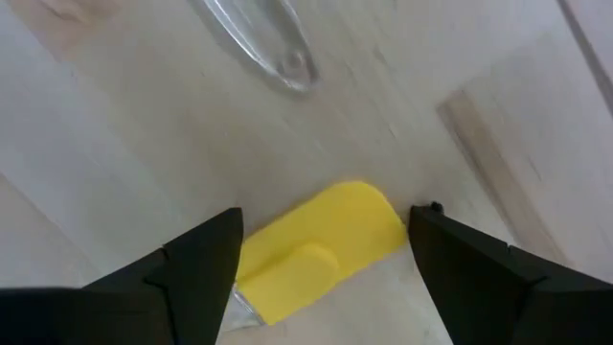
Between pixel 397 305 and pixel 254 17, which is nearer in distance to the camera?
pixel 254 17

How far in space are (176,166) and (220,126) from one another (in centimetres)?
1.9

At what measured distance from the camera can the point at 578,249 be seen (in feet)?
0.331

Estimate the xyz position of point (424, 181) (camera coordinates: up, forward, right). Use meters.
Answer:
(-0.003, 0.094, 0.036)

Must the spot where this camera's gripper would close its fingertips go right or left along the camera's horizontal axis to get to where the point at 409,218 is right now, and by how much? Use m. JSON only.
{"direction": "right", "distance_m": 0.024}

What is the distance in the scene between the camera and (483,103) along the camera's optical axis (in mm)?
87

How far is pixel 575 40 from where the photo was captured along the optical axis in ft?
0.267

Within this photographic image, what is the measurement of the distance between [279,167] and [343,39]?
40 millimetres

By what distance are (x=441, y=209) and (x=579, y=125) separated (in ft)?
0.147

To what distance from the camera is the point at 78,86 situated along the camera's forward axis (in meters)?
0.088

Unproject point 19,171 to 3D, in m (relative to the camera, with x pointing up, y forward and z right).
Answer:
(0.000, 0.096, -0.088)

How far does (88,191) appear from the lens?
0.320ft

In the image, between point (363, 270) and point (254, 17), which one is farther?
point (363, 270)

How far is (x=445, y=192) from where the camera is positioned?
0.095m

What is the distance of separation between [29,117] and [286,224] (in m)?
0.082

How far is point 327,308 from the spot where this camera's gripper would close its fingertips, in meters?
0.030

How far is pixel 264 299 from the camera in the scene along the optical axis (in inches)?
4.09

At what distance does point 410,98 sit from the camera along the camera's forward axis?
0.087m

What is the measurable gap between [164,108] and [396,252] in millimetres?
84

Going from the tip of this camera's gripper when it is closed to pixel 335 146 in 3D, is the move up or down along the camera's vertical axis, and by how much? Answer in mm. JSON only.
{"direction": "up", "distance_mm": 26}

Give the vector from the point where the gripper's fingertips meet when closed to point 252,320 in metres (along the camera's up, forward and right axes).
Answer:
(-0.035, 0.003, -0.029)

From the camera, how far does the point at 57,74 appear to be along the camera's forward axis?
87 millimetres

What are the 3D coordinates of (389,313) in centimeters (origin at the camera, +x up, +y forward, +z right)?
(-5.0, 11.0, 3.0)

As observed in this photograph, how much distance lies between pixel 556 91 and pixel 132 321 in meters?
0.113
